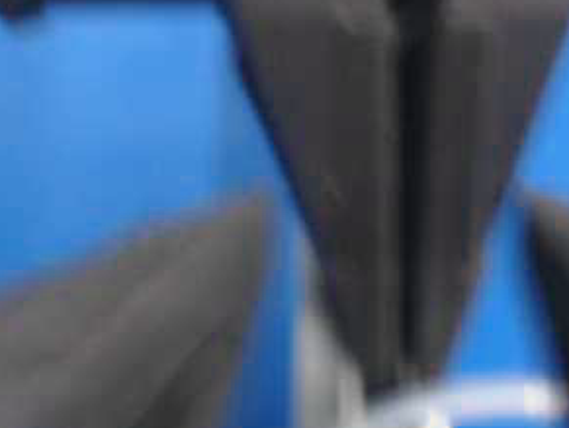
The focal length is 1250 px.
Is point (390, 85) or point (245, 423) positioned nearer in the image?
point (390, 85)

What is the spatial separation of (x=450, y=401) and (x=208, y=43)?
0.164 m

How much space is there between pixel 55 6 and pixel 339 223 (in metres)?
0.070

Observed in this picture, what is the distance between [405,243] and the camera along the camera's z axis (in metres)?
0.215

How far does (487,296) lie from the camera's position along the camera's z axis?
0.950 feet

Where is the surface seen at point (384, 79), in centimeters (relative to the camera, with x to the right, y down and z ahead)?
(1.6, -2.1, 19.6)

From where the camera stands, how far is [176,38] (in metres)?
0.334

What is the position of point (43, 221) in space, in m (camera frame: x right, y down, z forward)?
(-0.057, 0.002, 0.303)

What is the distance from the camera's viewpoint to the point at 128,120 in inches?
12.57

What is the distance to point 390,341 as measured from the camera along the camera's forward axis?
211 mm

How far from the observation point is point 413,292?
213 mm

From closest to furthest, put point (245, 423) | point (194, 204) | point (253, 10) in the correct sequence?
1. point (253, 10)
2. point (245, 423)
3. point (194, 204)

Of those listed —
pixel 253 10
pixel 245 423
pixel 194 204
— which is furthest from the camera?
pixel 194 204

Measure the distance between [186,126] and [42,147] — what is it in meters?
0.036

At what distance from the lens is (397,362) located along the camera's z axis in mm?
215

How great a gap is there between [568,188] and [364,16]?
129mm

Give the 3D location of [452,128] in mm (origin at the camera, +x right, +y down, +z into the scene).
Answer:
(27, -14, 201)

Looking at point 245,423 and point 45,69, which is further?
point 45,69

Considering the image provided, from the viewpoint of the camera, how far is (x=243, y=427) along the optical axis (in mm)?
273

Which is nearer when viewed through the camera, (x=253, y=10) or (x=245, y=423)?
(x=253, y=10)

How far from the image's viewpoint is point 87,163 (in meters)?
0.312

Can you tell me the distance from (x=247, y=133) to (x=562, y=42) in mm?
129

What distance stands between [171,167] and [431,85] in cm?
12.3
